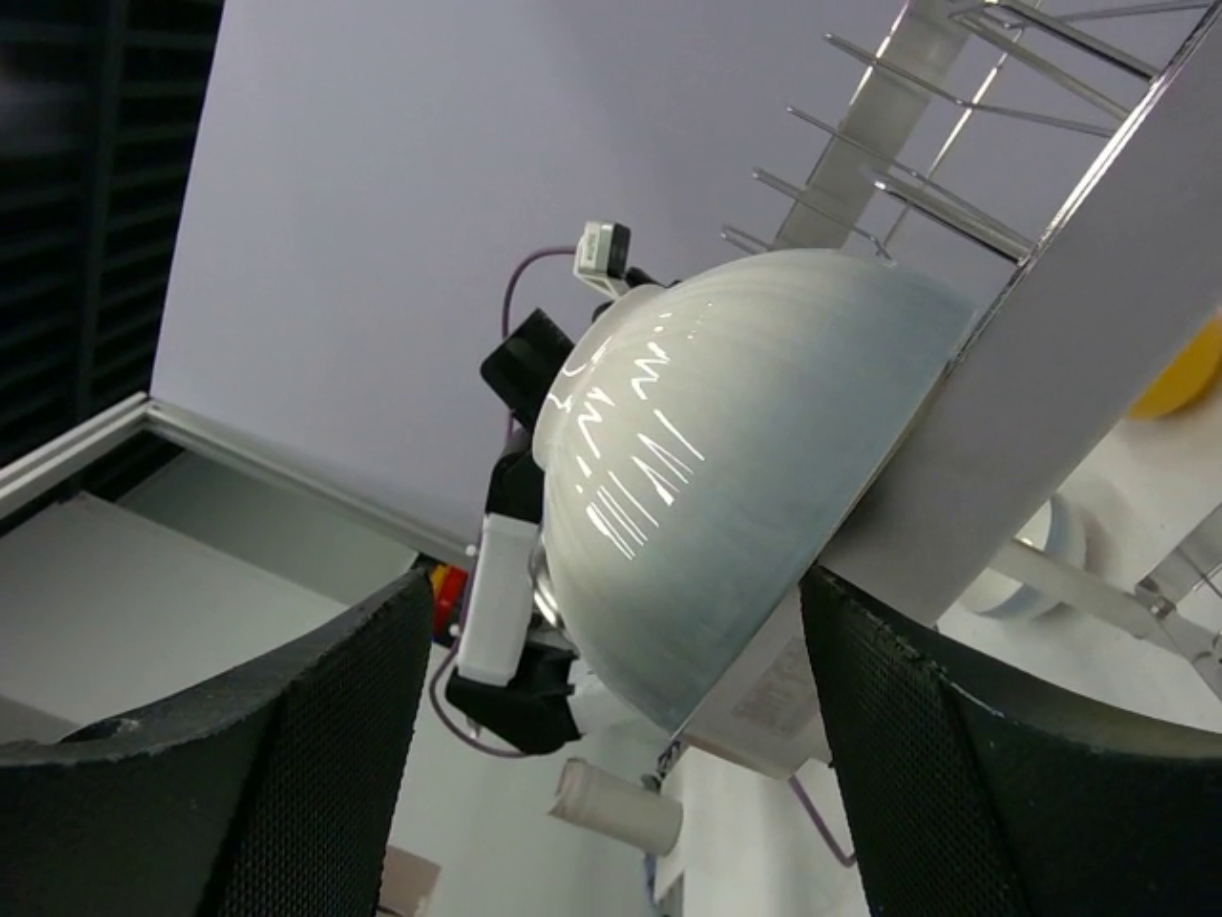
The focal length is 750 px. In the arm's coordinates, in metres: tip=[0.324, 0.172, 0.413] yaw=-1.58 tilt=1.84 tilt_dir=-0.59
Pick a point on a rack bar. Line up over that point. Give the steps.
Rack bar: pixel (1041, 430)
Spot straight below the gripper: (619, 560)
Error right in the image: about 0.059 m
Error up in the image: about -0.015 m, after correcting for the viewing angle (in raw pixels, the point is above the landing spot)
Image right, in the arm's axes = (cos(yaw), sin(yaw)) = (cos(-1.58), sin(-1.58)) = (-0.009, -1.000)
Image up, in the arm's axes = (-sin(yaw), cos(yaw)) = (1.000, -0.009)
Move = error right * image right + error up * image up = 0.059 * (-0.009, -1.000) + (-0.015) * (1.000, -0.009) = (-0.016, -0.059) m
New position = tip + move = (0.324, 0.172) + (-0.016, -0.059) = (0.308, 0.113) m
Distance to move = sqrt((-0.016)^2 + (-0.059)^2) = 0.061 m
Lined up to begin with (within 0.02 m)? 0.061 >= 0.02, so no
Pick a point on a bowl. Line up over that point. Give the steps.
Bowl: pixel (745, 459)
Spot straight below the gripper: (619, 560)
Error right in the image: about 0.032 m
Error up in the image: about -0.017 m, after correcting for the viewing angle (in raw pixels, the point is above the landing spot)
Image right, in the arm's axes = (cos(yaw), sin(yaw)) = (cos(-1.58), sin(-1.58)) = (-0.009, -1.000)
Image up, in the arm's axes = (-sin(yaw), cos(yaw)) = (1.000, -0.009)
Move = error right * image right + error up * image up = 0.032 * (-0.009, -1.000) + (-0.017) * (1.000, -0.009) = (-0.017, -0.032) m
New position = tip + move = (0.324, 0.172) + (-0.017, -0.032) = (0.307, 0.140) m
Distance to move = sqrt((-0.017)^2 + (-0.032)^2) = 0.036 m
Lined up to begin with (within 0.02 m)? 0.036 >= 0.02, so no
